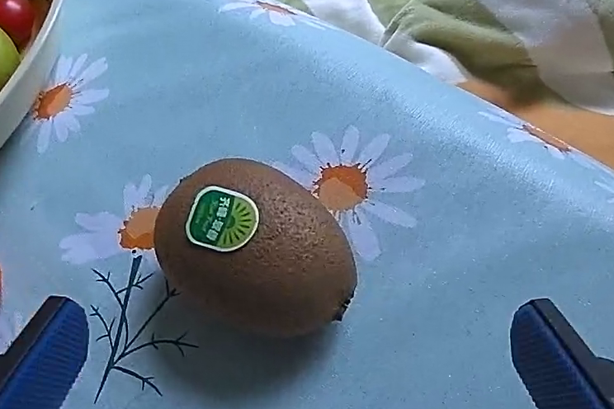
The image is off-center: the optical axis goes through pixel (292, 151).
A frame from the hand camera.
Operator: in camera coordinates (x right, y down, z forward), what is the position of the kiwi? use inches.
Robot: [-0.2, 1.2, 5.3]
